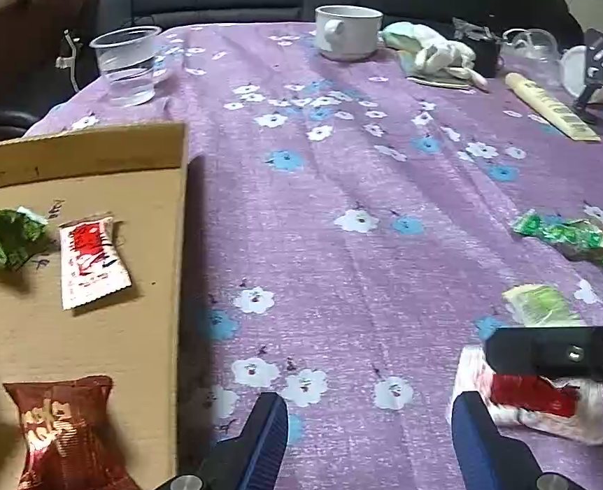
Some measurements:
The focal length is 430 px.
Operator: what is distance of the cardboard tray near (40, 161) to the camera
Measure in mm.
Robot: Maybe 297mm.
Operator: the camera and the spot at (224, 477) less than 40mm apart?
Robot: no
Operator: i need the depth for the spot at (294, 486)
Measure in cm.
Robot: It's roughly 15.1cm from the lens.
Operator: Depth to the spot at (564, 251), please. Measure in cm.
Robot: The depth is 25.5cm.
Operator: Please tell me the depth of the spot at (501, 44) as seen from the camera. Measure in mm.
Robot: The spot at (501, 44) sits about 513mm away.
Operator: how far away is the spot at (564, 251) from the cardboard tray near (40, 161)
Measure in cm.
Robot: About 39.7cm apart.
